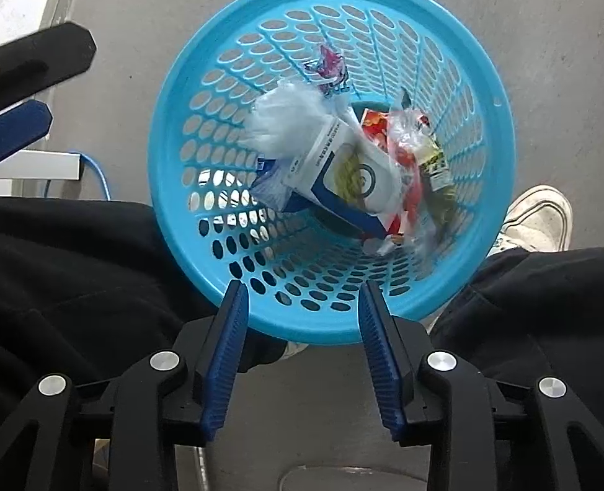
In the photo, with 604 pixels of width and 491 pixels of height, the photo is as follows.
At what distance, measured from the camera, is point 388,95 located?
394mm

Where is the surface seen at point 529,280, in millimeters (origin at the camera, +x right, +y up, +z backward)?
(158, -29, -232)

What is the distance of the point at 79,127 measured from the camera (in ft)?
2.003

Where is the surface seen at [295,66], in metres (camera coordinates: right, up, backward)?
(-0.006, 0.159, -0.315)

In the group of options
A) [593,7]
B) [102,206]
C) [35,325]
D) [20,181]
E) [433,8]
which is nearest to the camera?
[35,325]

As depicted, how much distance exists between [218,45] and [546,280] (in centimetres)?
29.3

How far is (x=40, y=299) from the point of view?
0.605 feet

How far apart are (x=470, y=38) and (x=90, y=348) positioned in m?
0.310

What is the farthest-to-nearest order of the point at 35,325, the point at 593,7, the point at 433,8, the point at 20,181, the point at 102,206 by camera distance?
the point at 20,181, the point at 593,7, the point at 102,206, the point at 433,8, the point at 35,325

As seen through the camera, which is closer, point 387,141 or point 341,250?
point 387,141

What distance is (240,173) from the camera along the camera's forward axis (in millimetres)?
359

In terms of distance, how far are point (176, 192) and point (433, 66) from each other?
0.734 feet

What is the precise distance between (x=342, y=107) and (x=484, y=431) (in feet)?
1.013

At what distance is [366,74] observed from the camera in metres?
0.348

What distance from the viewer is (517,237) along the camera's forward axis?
1.210 feet

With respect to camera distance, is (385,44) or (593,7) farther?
(593,7)

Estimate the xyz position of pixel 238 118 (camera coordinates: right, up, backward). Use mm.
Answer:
(-60, 118, -340)

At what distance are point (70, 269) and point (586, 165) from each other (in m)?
0.547

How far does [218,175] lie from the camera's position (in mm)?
335

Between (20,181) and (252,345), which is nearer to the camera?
(252,345)

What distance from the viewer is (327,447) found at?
0.530m

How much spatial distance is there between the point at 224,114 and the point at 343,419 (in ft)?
1.446

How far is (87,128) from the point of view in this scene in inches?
23.77
